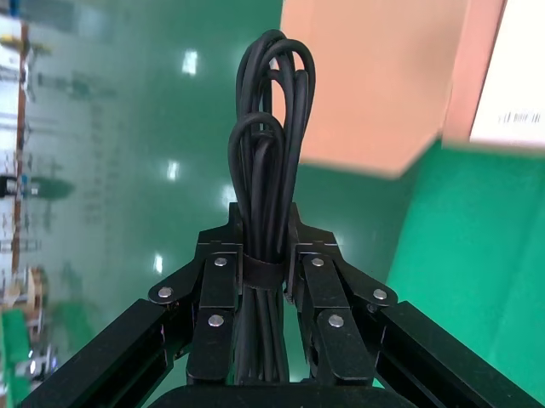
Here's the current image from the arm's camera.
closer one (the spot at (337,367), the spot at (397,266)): the spot at (337,367)
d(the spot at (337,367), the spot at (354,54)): 0.404 m
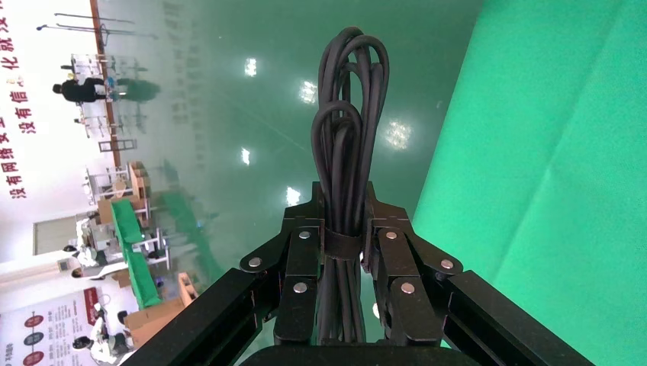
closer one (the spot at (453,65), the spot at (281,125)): the spot at (453,65)
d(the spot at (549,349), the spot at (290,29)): 0.575 m
